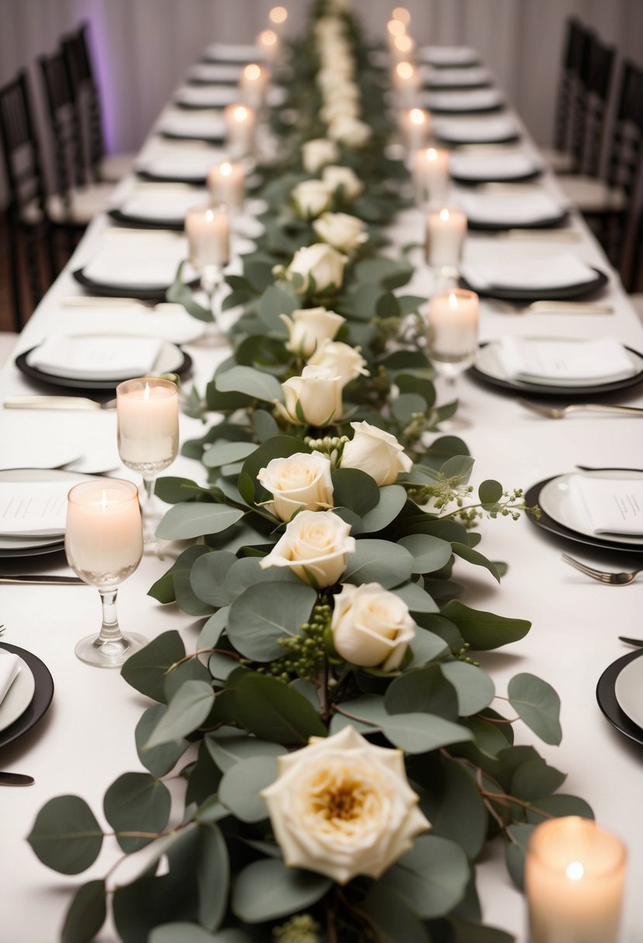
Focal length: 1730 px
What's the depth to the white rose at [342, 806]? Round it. ~1.2 metres
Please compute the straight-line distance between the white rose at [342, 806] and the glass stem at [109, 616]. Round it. ~0.5 metres
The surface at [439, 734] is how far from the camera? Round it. ~1.3 metres
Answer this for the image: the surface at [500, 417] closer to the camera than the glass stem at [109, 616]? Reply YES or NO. NO
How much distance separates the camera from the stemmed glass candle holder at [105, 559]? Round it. ~1.6 metres
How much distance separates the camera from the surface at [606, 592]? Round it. ~1.8 metres
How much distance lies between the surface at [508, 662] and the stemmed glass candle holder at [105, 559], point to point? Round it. ~0.4 metres
